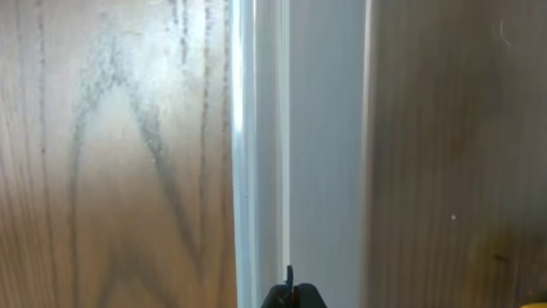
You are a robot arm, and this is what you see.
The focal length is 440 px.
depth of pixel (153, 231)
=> 22.2 centimeters.
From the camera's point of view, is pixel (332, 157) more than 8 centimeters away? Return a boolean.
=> True
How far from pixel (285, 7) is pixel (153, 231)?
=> 12.5 centimeters.
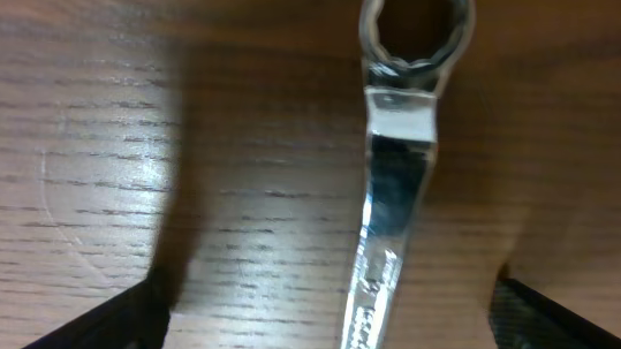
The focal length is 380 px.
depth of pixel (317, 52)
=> 7.0 centimeters.
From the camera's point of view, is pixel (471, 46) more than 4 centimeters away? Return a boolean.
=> True
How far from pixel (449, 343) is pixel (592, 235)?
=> 4.6 centimeters.
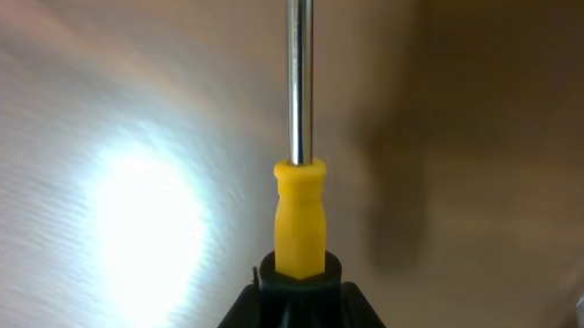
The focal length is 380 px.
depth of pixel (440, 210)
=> 16.1 centimeters.
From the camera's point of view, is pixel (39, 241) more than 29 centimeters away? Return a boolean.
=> False
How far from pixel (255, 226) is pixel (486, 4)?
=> 12.6 centimeters.
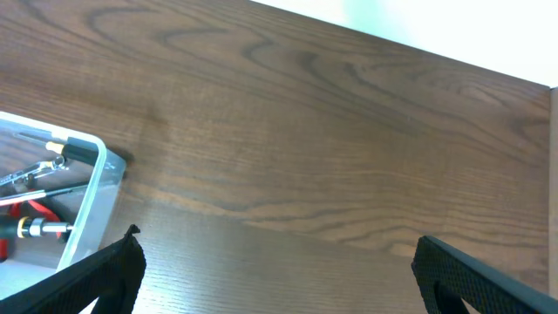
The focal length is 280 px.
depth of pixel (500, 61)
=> 48.6 centimeters.
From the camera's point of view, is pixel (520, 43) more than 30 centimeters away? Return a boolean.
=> True
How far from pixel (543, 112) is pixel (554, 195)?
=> 15.1 centimeters.
